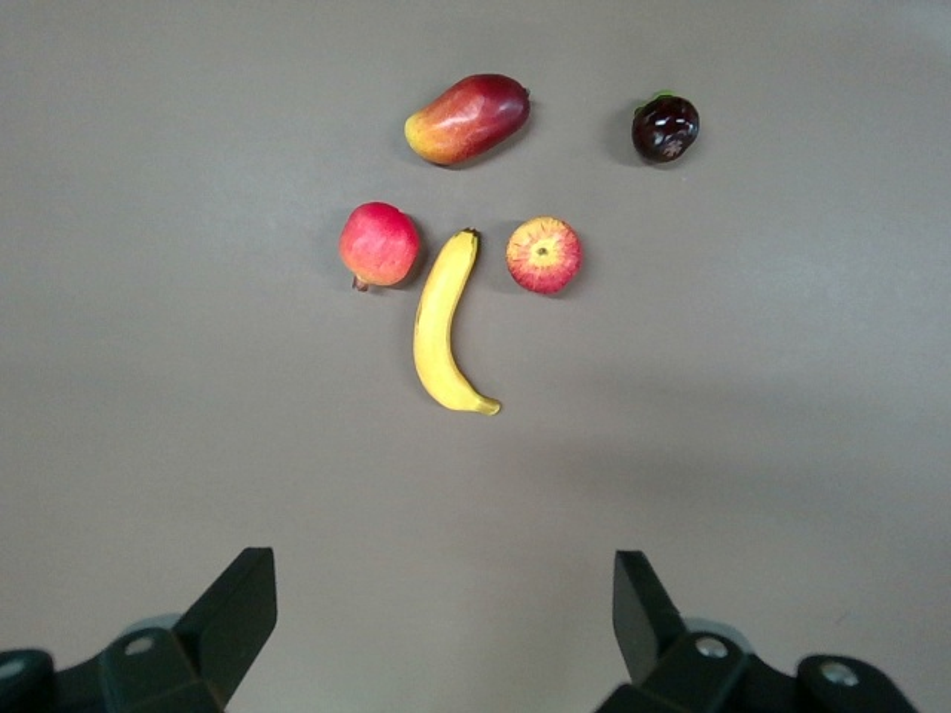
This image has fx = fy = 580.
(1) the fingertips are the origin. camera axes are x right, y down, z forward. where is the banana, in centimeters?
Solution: (-3.3, -5.4, 42.0)
